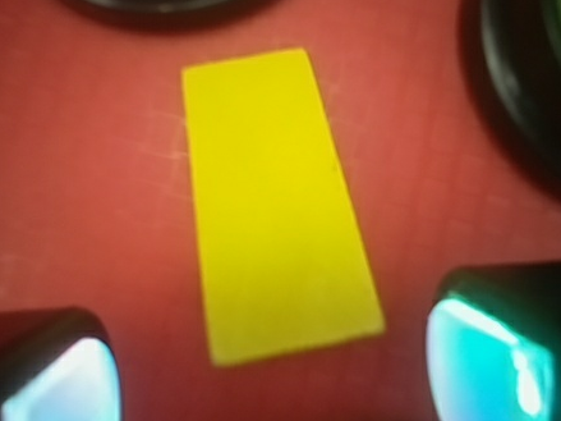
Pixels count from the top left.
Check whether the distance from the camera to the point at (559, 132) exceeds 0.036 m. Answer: yes
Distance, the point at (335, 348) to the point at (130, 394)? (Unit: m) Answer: around 0.048 m
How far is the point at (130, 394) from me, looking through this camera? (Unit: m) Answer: around 0.096 m
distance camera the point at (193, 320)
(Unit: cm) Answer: around 9.7 cm
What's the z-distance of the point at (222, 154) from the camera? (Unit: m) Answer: around 0.086 m
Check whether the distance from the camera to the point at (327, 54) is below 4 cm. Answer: no
